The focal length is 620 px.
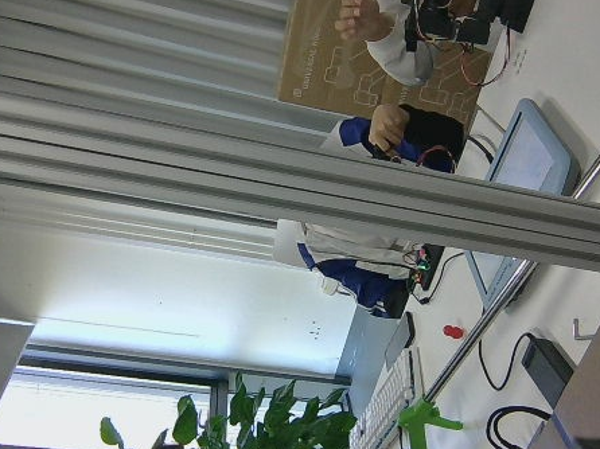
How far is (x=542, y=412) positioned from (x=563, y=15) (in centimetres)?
61.1

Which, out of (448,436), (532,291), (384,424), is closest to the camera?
(532,291)

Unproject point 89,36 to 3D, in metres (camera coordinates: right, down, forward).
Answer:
(-1.079, -0.964, 3.256)

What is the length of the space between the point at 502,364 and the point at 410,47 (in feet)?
2.339

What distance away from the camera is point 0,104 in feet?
1.577

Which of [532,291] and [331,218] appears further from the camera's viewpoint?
[532,291]

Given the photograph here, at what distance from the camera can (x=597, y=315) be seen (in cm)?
76.8

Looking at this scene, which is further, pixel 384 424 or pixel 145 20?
pixel 145 20

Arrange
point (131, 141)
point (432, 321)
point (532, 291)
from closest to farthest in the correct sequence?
1. point (131, 141)
2. point (532, 291)
3. point (432, 321)

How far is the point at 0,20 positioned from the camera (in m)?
3.211

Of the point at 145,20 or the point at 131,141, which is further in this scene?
the point at 145,20

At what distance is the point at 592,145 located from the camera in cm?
83.7

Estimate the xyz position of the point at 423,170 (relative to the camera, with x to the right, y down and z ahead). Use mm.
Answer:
(109, -48, 546)

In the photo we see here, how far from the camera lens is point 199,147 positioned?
51.1 centimetres

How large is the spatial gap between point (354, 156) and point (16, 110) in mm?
270

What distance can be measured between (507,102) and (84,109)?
2.702 ft

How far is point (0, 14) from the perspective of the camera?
3200mm

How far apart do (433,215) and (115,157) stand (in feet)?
0.897

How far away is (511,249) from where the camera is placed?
1.859 feet

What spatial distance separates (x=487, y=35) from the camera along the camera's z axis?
1.113 metres

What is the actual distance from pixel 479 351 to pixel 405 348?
33.3cm

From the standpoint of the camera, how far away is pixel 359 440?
153.3cm

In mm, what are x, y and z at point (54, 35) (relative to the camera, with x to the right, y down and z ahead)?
(-1253, -967, 3250)
